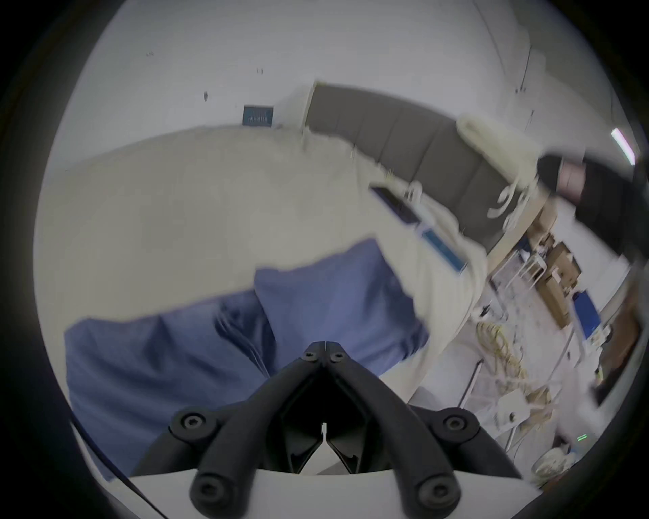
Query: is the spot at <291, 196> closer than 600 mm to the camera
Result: yep
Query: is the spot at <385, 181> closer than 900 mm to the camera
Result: yep
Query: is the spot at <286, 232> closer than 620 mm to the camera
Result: yep
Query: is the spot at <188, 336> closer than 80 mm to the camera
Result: nope
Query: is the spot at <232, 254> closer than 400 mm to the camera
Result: yep
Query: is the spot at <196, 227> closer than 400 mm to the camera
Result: yep
